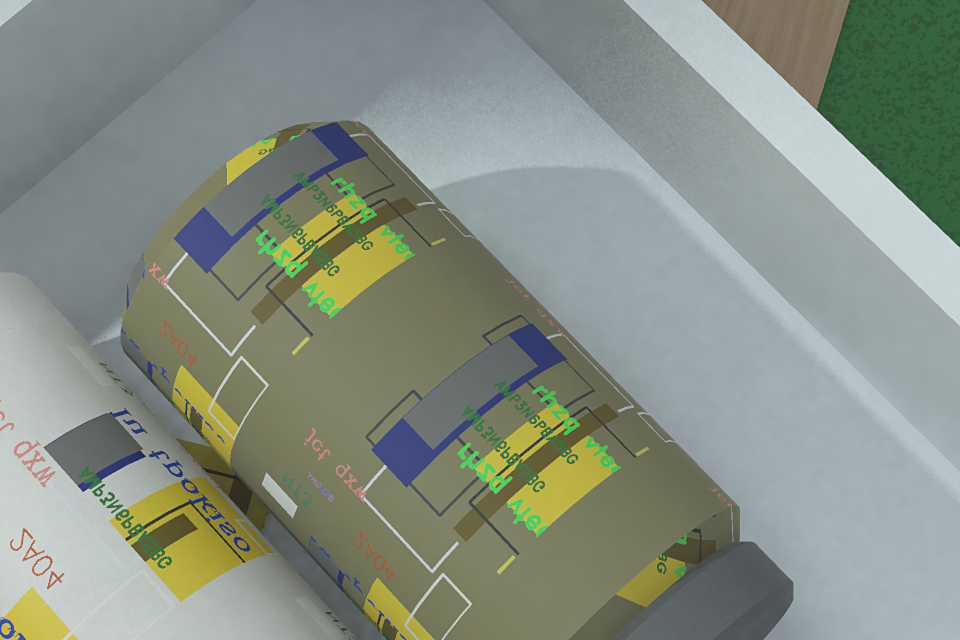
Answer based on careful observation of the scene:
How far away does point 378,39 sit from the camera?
1.932 ft

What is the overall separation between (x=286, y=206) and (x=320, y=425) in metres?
0.044

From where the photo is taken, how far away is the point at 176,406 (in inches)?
20.68

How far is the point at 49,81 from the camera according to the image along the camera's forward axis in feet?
1.798

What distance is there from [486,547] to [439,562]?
0.010 m

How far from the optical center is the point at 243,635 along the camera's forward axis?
486 mm

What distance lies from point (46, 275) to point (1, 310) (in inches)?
2.43

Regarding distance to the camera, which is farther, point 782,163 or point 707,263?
point 707,263

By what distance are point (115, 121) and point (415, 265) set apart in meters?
0.114

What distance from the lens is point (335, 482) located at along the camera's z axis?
495 millimetres

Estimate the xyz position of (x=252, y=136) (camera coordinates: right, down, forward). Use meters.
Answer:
(-0.052, -0.042, 0.583)

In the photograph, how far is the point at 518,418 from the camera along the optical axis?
0.490 m

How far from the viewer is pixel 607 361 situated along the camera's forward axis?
0.563 meters

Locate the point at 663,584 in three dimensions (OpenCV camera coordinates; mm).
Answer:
(34, 50, 483)

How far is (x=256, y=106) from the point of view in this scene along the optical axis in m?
0.585

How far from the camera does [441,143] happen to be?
580 mm

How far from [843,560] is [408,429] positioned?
113 millimetres

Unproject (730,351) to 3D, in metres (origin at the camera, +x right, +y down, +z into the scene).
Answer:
(0.055, 0.007, 0.563)

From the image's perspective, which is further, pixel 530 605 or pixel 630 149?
pixel 630 149

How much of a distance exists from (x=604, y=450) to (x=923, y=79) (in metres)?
0.145
